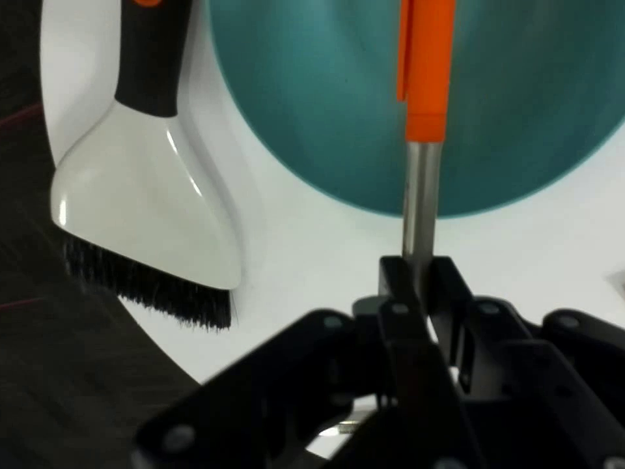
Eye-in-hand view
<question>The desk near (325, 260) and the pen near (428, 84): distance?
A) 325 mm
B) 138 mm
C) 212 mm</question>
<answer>C</answer>
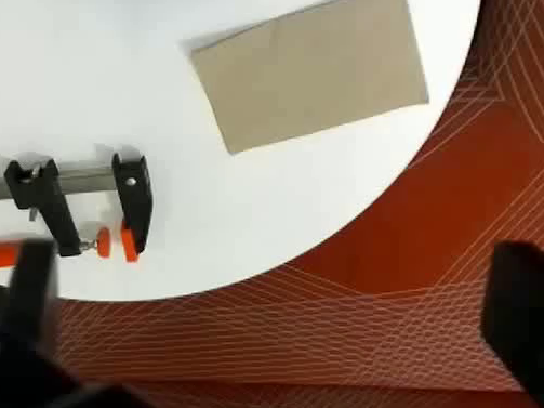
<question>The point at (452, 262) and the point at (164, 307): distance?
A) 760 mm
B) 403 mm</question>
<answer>B</answer>
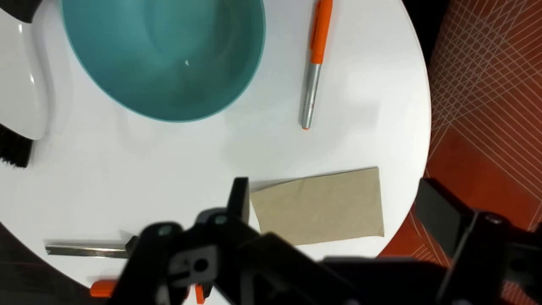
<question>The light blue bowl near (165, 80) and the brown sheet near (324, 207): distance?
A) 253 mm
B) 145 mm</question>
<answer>A</answer>
